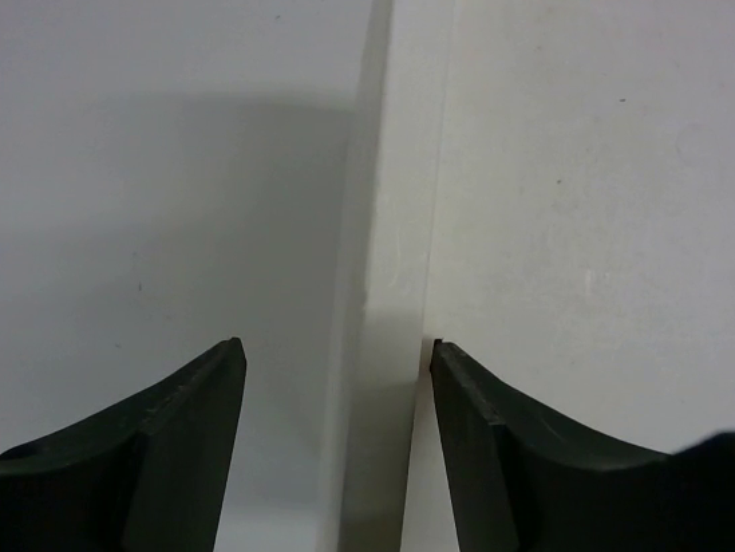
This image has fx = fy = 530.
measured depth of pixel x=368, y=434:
11.0 centimeters.
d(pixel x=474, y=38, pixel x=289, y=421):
30.7 centimeters.
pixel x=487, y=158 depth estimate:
14.9 centimeters.
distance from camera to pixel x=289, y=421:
38.4 centimeters.
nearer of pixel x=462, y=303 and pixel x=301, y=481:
Pixel x=462, y=303.
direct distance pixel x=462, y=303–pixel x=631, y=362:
5.6 centimeters.
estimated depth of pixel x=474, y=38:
14.7 centimeters.
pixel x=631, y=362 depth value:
15.7 centimeters.
